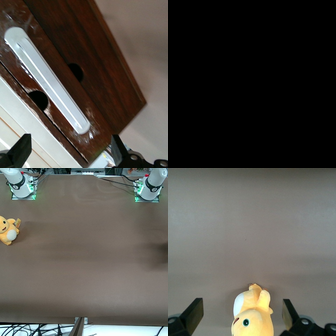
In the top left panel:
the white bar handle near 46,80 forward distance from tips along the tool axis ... 6.6 cm
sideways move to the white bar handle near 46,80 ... left 4.2 cm
